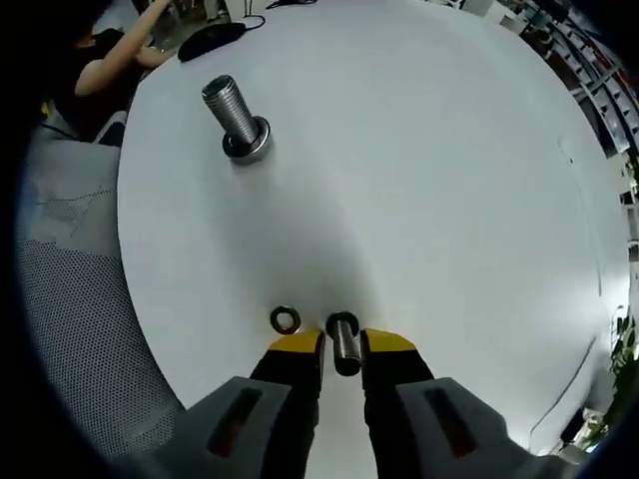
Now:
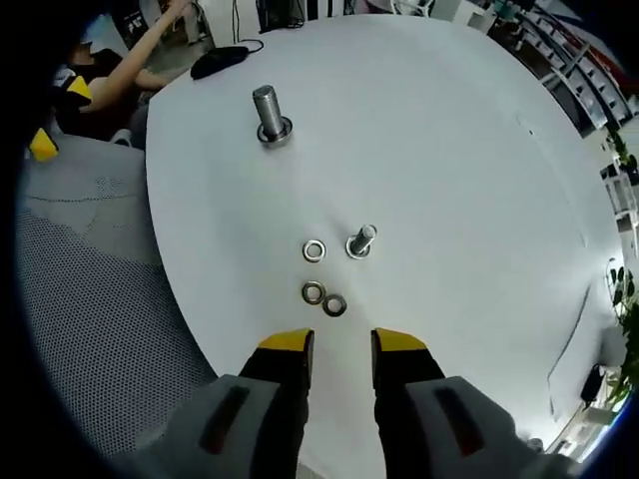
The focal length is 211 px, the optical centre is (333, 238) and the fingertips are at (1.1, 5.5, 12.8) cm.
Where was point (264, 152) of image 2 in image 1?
[233, 168]
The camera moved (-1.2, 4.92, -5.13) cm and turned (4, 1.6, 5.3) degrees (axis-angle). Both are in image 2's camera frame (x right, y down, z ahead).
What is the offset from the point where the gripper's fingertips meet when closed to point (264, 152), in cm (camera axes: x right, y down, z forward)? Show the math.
Same point in image 1: (233, 168)
Lens distortion: noticeable, but triangulation still works here
Without the rotation = (233, 168) rotated by (-4, -1.6, -5.3) degrees = (222, 193)
Parallax in x = 222 − 264 = -42 px
Pixels from centre = 222 − 333 = -111 px
Depth = (focal length × move right − pixels from centre × move ahead) / parallax = (211 × (-1.2) − (-111) × (-5.13)) / (-42) = (-253.2 − 569.43) / (-42) = -822.63 / (-42) = 19.6 cm
Right of the camera ≈ -7.1 cm
Down from the camera ≈ -8.9 cm
From the fingertips = (right, down, depth) − fingertips = (-7.1, -8.9, 19.6) − (1.1, 5.5, 12.8) = (-8.2, -14.4, 6.8) cm
If I closed now, would that point be between the fingertips? no
